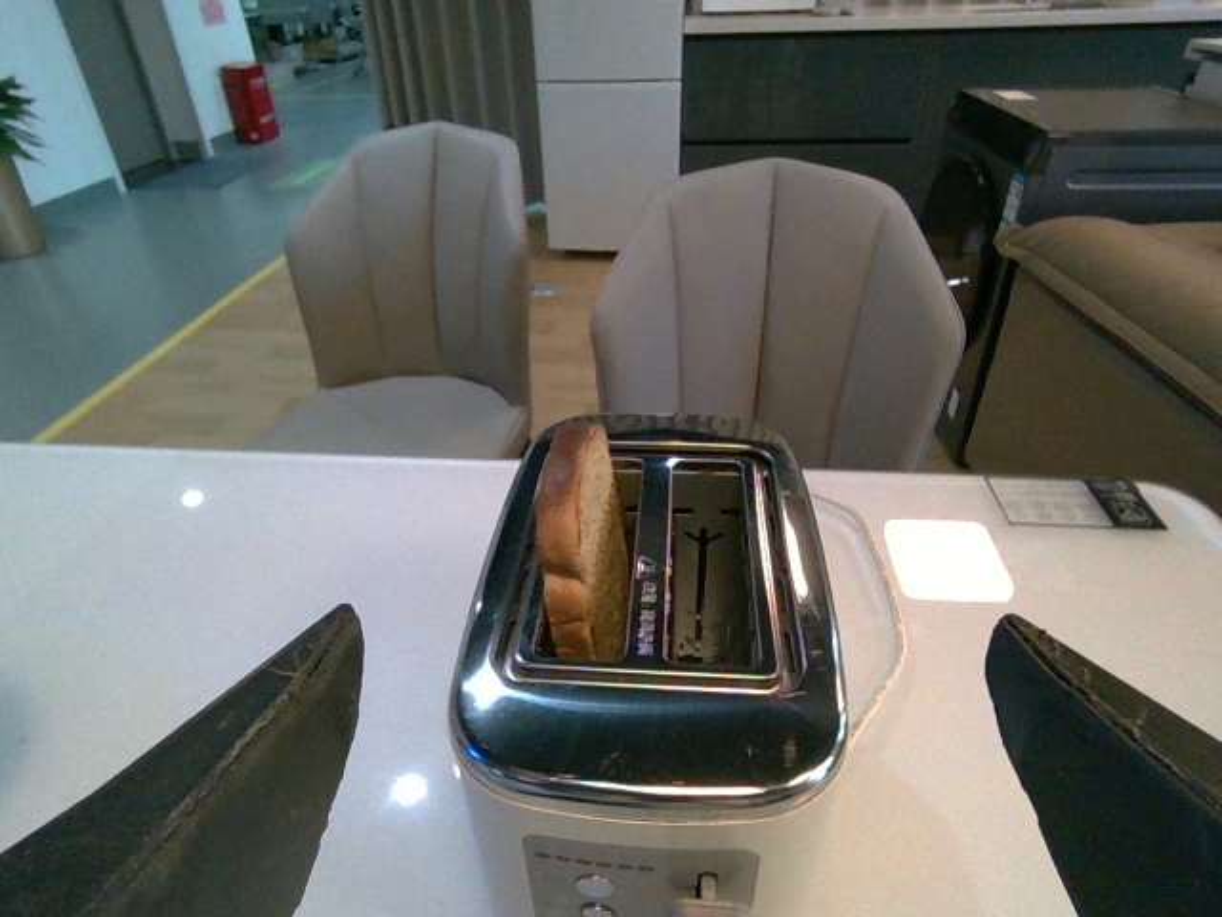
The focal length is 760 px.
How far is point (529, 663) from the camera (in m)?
0.297
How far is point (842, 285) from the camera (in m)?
1.043
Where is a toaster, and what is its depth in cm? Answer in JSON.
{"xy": [655, 782], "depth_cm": 25.9}
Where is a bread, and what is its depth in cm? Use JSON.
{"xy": [579, 516], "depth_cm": 32.3}
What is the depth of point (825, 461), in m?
1.169
